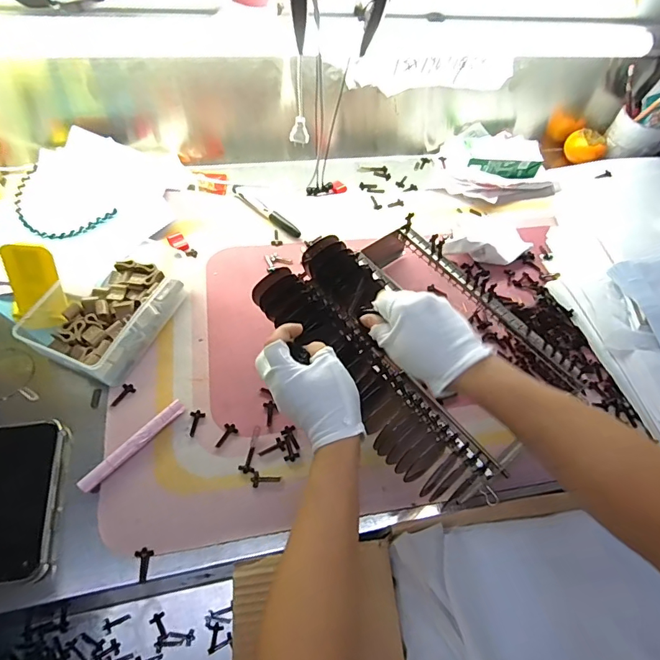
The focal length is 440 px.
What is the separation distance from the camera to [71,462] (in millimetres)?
473

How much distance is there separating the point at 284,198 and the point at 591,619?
0.672 metres

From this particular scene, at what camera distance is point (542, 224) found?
0.723 metres

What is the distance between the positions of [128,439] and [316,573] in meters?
0.263

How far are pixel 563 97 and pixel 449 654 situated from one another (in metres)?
0.946

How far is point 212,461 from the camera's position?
47.5 cm

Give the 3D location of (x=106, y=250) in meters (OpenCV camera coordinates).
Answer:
(-0.302, -0.106, 0.621)

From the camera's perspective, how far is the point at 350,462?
15.17 inches

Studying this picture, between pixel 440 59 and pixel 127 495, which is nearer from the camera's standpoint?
pixel 127 495

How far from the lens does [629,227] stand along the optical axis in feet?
2.269

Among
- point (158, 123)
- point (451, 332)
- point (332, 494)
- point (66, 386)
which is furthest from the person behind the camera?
point (158, 123)

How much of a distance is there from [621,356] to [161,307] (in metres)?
0.593

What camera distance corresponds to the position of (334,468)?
1.216 ft

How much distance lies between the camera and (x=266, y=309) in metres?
0.492

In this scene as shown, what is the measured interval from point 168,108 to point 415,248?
1.508ft

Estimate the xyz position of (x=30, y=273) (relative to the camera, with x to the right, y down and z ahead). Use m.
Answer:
(-0.352, -0.065, 0.542)

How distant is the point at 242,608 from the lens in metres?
0.395

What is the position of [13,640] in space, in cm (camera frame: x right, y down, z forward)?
(-35.3, 34.7, 49.3)

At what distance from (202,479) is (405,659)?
0.840 ft

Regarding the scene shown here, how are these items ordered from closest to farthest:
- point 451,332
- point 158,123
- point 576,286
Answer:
point 451,332 → point 576,286 → point 158,123

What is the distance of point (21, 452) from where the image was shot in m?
0.483

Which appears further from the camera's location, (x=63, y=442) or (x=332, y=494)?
(x=63, y=442)
